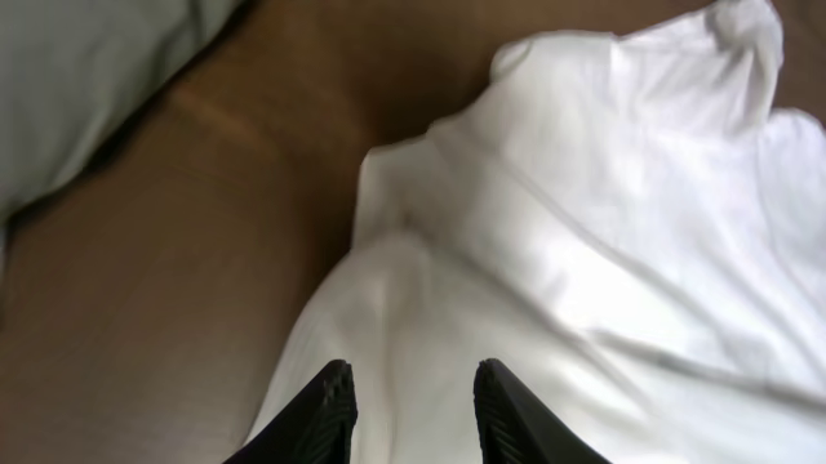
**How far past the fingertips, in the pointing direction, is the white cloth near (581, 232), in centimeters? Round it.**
It's 13 centimeters.

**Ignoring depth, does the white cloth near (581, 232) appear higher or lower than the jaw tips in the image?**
The white cloth near (581, 232) is higher in the image.

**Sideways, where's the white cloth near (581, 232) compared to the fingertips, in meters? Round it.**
0.09 meters to the right.

